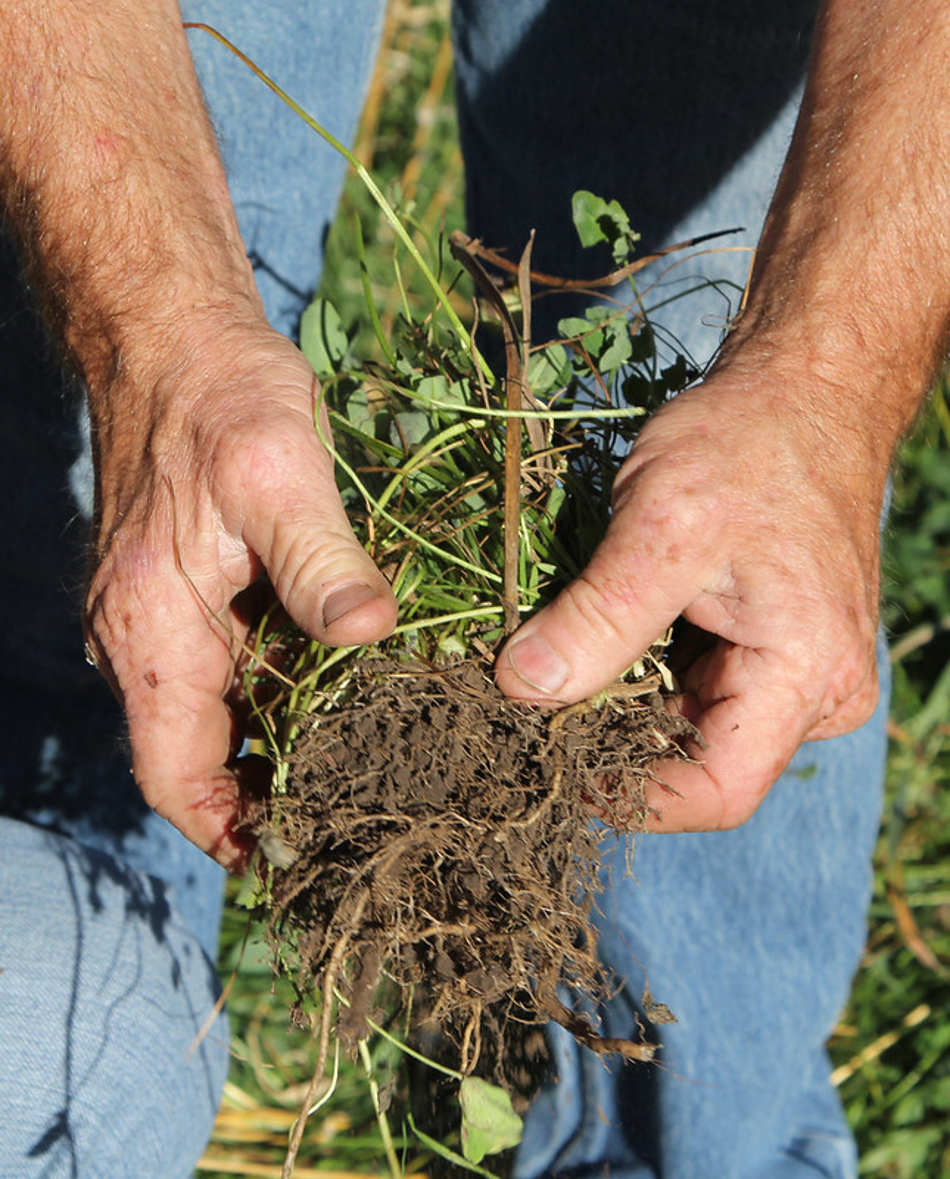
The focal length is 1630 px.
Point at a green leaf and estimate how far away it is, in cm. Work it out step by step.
Location: (486, 1119)
Edge pixels: (477, 1078), (494, 1153)
Size in pixels = sqrt((494 - 477)^2 + (1153 - 1078)^2) = 77 px
Actual size: about 2.3 cm
Depth = focal length * actual size / size in pixels = 1630 * 2.3 / 77 = 48.7 cm
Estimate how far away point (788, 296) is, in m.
0.49
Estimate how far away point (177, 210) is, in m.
0.52
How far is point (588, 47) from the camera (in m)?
0.66
